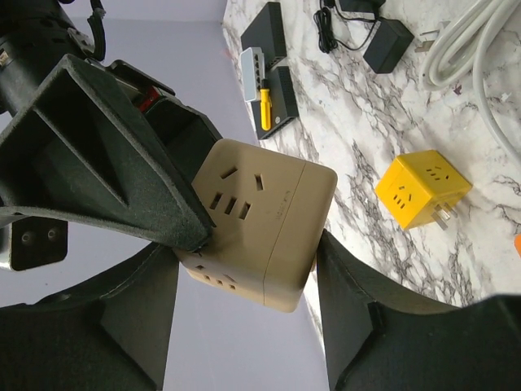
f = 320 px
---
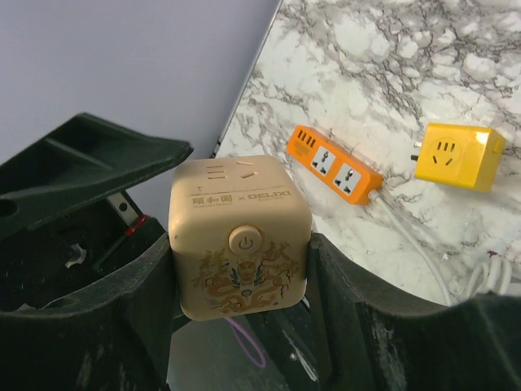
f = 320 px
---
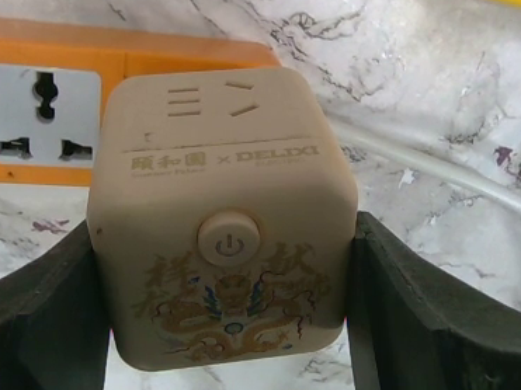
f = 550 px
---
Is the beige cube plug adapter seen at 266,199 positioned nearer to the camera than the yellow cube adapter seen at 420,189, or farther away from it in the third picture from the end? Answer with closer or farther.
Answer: closer
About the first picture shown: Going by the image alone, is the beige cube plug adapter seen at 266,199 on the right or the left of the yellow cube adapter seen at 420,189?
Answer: left
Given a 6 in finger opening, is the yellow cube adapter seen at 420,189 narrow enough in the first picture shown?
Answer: yes
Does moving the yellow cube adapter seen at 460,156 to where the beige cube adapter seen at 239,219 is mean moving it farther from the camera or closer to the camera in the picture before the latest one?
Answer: closer
